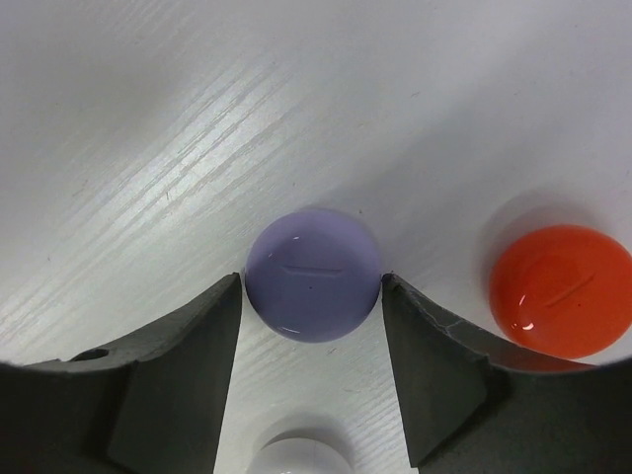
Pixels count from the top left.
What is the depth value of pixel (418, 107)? 0.136m.
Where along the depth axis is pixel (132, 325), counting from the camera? 0.161m.
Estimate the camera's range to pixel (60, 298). 0.160m.
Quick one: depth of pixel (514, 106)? 0.134m.
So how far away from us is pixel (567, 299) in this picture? 0.128m.
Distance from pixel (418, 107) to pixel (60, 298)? 0.162m.
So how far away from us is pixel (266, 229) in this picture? 0.143m.
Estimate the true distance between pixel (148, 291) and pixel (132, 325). 0.017m.
